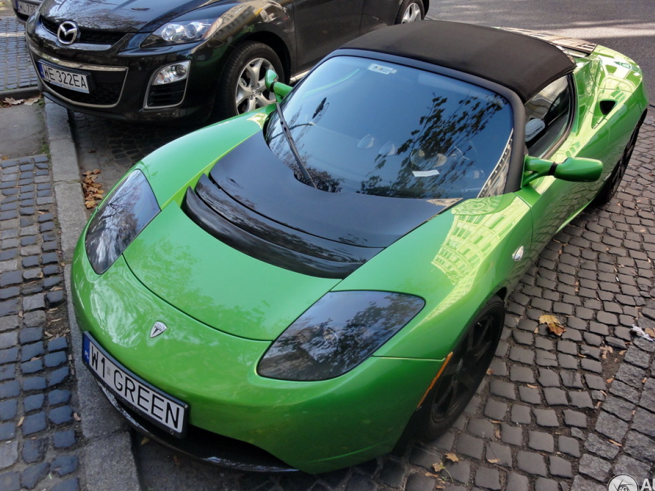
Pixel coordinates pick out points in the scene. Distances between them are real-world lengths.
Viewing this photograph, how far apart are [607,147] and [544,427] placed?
1802 millimetres

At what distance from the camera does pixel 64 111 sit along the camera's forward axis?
532 cm

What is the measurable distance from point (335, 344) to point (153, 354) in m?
0.65

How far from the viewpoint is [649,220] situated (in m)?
4.22

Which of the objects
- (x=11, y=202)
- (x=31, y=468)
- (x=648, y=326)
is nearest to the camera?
(x=31, y=468)

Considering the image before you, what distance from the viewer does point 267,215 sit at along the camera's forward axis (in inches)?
99.3

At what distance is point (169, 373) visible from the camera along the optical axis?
1.99 m

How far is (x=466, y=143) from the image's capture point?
8.95 feet

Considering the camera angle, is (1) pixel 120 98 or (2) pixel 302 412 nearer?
(2) pixel 302 412

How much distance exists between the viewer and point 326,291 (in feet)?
7.10

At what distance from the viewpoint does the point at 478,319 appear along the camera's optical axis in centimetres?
230

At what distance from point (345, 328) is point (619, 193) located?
346 centimetres

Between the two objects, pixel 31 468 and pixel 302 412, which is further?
pixel 31 468

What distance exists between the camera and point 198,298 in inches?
84.9

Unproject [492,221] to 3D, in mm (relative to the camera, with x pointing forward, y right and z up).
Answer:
(2471, 717, 103)

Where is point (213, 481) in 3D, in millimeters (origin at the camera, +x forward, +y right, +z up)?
(2316, -459, -955)

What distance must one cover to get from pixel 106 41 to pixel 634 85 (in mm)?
3793

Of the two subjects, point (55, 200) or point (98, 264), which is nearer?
point (98, 264)

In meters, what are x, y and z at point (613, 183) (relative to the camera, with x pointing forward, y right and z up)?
(4.22, 2.12, 0.46)

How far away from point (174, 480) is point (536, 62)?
2.72m

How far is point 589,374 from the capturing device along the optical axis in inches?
115

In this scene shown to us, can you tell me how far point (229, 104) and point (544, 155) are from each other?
8.72 ft

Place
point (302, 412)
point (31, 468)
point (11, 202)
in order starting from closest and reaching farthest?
point (302, 412)
point (31, 468)
point (11, 202)
